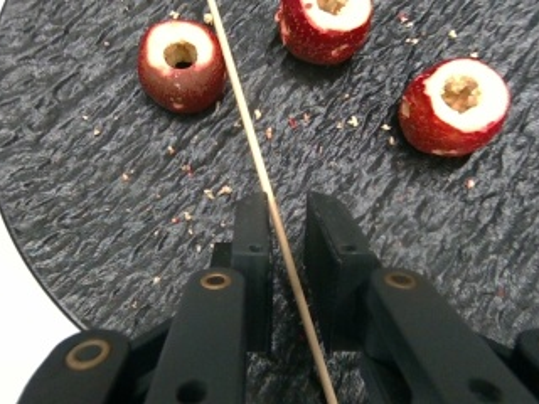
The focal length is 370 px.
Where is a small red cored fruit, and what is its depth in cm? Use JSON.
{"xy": [455, 96], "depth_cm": 11.5}
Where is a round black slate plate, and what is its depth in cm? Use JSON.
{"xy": [501, 239], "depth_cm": 11.6}
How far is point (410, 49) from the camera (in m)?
0.137
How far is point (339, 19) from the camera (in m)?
0.118
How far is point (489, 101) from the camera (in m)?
0.112
